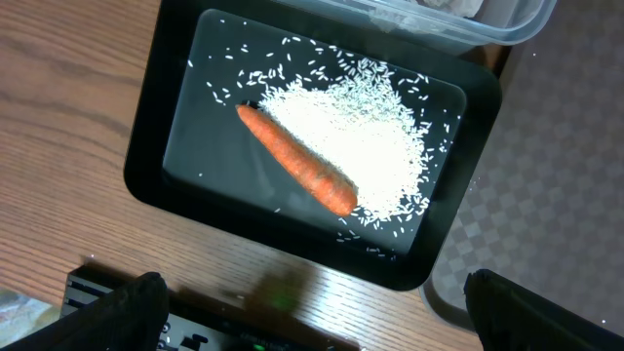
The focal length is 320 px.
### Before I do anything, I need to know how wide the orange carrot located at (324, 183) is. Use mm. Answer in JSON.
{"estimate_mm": 25}

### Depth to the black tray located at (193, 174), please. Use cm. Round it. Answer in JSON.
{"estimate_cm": 30}

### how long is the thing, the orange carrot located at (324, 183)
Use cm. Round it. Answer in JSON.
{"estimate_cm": 13}

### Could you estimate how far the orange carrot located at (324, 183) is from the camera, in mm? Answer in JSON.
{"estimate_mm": 268}

